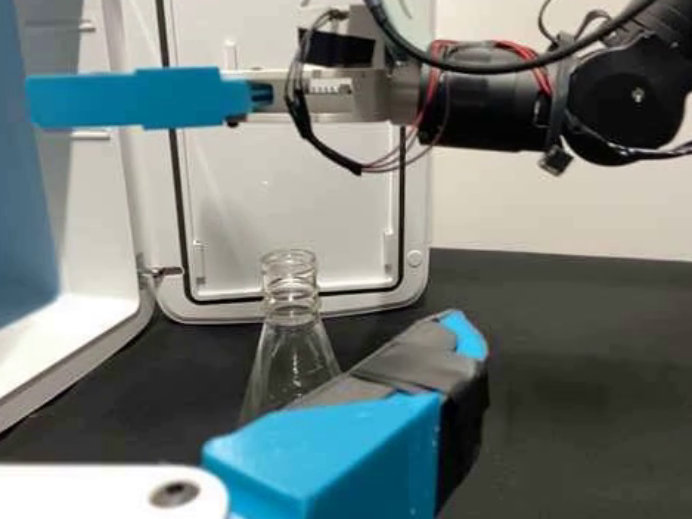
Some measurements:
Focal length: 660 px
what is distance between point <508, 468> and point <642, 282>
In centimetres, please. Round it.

39 centimetres

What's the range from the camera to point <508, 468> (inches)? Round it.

16 inches

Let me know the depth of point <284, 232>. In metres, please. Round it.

0.62 metres

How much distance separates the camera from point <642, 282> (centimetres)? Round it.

71 centimetres

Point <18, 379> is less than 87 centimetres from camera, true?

Yes

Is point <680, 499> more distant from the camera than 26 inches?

No

